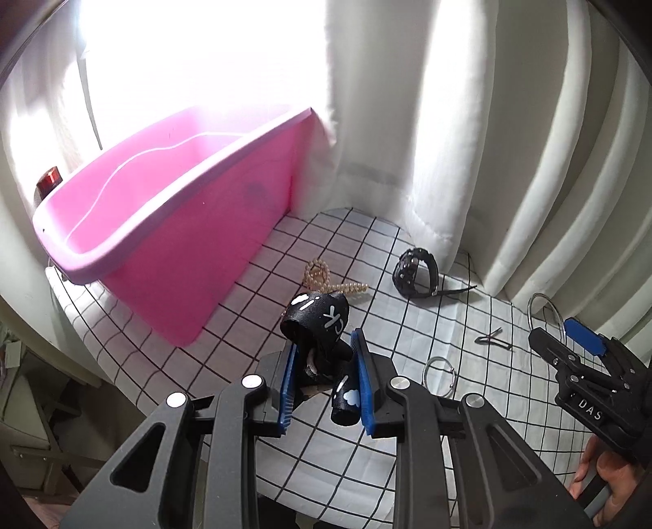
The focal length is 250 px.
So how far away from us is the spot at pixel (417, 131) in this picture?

approx. 11 inches

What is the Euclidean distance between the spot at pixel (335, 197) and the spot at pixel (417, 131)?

approx. 7 inches

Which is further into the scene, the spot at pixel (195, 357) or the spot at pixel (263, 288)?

the spot at pixel (263, 288)

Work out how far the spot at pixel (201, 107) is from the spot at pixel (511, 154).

approx. 20 inches

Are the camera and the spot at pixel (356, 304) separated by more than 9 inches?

yep

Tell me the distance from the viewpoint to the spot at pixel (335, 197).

approx. 17 inches

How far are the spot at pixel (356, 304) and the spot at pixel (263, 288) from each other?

approx. 5 inches

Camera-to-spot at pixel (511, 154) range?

approx. 10 inches

